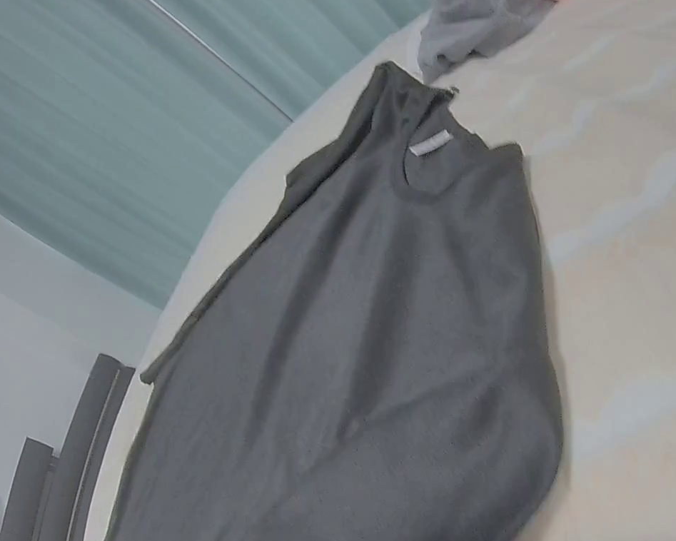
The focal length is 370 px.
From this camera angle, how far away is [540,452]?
8.7cm

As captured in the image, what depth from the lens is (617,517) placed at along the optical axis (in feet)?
0.20

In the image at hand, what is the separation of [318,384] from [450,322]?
89mm

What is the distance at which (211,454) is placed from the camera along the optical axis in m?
0.28

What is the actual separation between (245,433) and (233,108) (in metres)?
1.76

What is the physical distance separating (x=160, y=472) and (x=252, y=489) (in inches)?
9.39

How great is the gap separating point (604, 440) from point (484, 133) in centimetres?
22.0

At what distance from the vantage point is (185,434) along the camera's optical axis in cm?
35.7

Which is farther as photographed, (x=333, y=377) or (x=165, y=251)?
(x=165, y=251)

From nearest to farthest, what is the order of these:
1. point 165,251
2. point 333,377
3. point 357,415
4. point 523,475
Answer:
point 523,475
point 357,415
point 333,377
point 165,251

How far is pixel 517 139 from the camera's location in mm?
210

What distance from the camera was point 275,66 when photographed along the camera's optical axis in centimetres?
157.6

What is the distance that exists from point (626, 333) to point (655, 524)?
2.40 inches

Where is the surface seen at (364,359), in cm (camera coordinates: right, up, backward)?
(1.2, -4.3, -17.9)

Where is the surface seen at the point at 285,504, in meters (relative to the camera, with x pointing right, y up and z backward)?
(-0.032, -0.111, -0.162)

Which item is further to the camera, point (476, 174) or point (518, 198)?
point (476, 174)

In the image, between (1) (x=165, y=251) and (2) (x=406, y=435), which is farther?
(1) (x=165, y=251)

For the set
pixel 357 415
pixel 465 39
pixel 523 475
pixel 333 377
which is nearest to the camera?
pixel 523 475

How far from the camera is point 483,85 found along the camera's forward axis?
300mm

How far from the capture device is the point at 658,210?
0.11 meters

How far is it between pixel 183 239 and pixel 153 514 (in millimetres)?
2170

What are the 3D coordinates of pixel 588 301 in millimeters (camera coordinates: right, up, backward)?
(87, -7, -111)

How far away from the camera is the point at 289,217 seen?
473 millimetres
